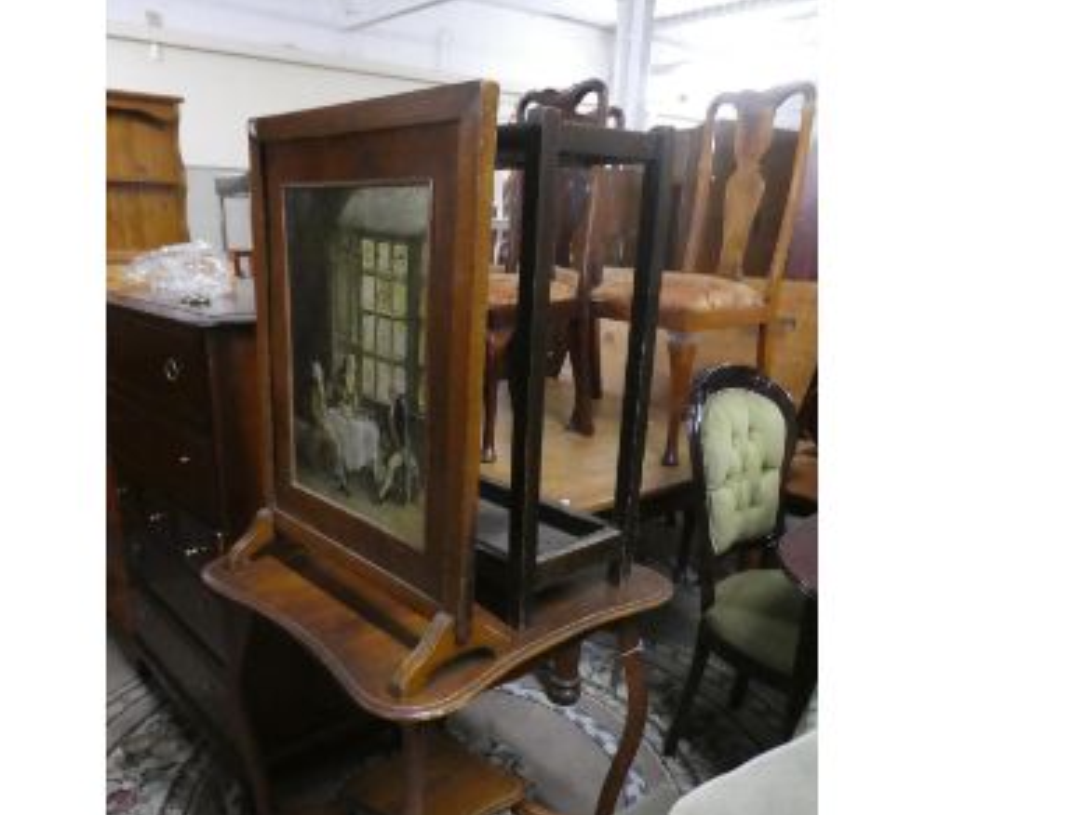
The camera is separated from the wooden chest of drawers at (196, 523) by 190 cm.
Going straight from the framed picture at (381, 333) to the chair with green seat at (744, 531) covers 127 cm.
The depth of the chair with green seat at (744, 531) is 228 cm.
